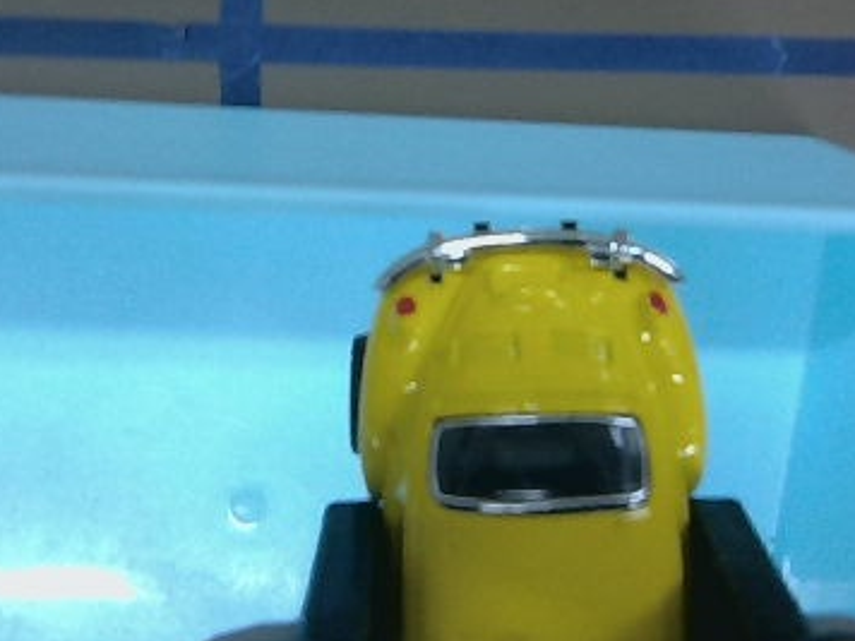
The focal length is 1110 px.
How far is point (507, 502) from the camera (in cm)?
13.5
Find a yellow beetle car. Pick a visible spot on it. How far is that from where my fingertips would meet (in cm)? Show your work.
Where the fingertips would meet: pixel (534, 572), depth ≈ 16.0 cm
Yellow beetle car: pixel (527, 416), depth ≈ 13.7 cm
Forward = object depth - fingertip depth = 13.7 - 16.0 = -2.3 cm
Right of the fingertips ≈ -0.2 cm
Down from the fingertips ≈ -2.8 cm
Total distance = sqrt(forward^2 + right^2 + down^2) = sqrt((-2.3)^2 + (-0.2)^2 + (-2.8)^2) = 3.6 cm
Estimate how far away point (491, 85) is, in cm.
28.0
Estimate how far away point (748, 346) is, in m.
0.299
